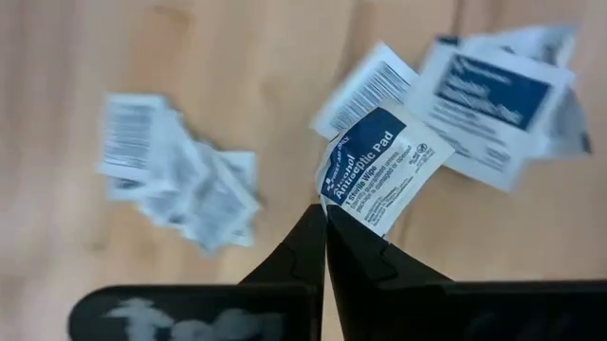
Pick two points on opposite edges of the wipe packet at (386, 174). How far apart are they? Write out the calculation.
True size ≈ 4.2 cm
Edge pixels: (338, 135), (413, 196)
Size in pixels = sqrt((413 - 338)^2 + (196 - 135)^2) = 97 px
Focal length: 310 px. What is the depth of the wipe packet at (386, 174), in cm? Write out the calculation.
Distance from the camera = focal length * true size / size in pixels = 310 * 4.2 / 97 = 13.4 cm
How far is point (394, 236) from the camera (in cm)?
14.1
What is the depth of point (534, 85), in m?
0.118
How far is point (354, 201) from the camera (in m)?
0.135
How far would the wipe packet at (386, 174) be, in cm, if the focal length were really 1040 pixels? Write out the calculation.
Distance from the camera = focal length * true size / size in pixels = 1040 * 4.2 / 97 = 45.0 cm
